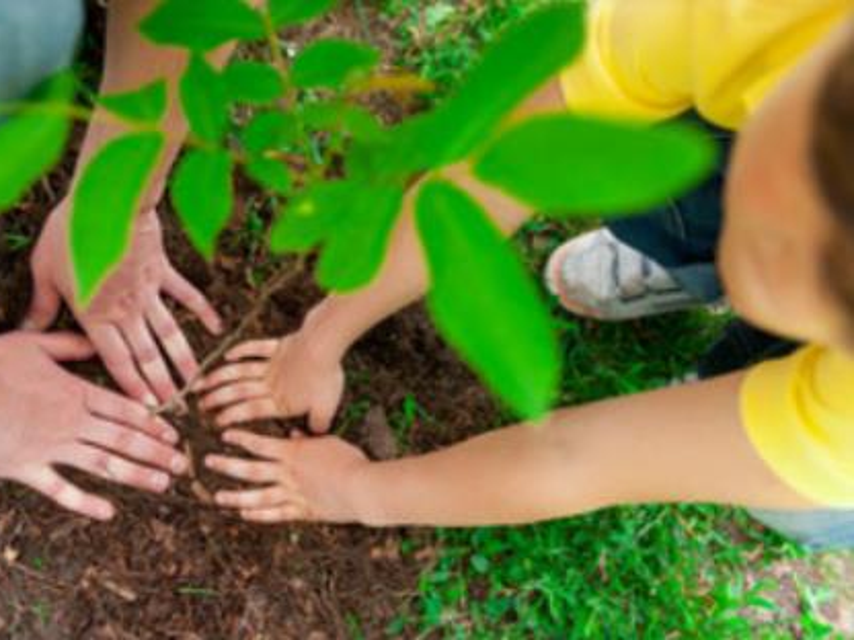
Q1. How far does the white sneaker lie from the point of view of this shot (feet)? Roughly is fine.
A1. around 5 feet

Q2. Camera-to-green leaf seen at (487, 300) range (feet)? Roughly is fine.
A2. around 3 feet

